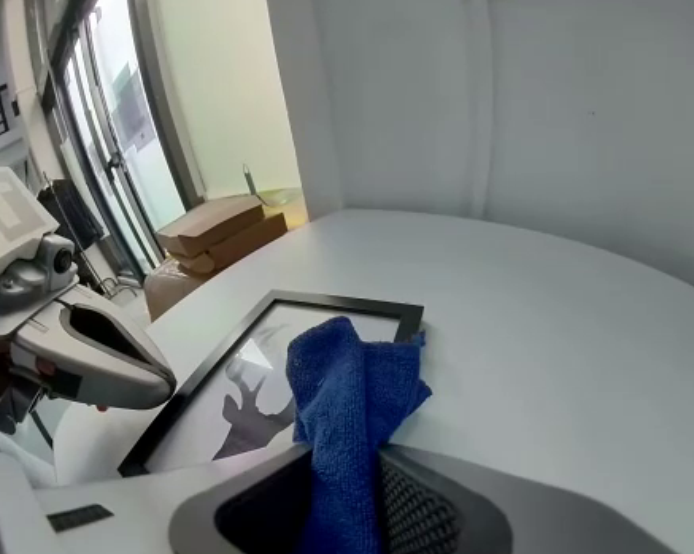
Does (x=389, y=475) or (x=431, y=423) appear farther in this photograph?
(x=431, y=423)

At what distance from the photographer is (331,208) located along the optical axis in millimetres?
536

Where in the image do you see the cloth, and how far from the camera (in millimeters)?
(351,378), 99 millimeters

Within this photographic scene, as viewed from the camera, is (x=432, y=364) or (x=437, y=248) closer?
(x=432, y=364)

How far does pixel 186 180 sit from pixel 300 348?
1.38m

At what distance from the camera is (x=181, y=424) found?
0.397ft

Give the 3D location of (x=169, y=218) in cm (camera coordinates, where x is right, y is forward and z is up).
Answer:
(-117.2, 140.7, 43.6)

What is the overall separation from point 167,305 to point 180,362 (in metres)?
0.41

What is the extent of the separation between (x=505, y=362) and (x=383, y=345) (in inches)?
3.88

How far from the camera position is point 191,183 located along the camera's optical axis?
3.671 feet

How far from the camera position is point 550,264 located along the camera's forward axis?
246mm

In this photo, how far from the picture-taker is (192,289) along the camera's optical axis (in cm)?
44.1

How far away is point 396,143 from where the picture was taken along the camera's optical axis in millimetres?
424

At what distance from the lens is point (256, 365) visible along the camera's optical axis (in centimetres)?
15.9

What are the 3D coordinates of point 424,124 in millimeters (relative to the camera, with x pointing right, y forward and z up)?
(132, 387, 267)

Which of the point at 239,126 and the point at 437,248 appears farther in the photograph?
the point at 239,126

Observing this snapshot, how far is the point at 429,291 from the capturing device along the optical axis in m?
0.22

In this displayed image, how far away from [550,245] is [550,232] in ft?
0.32
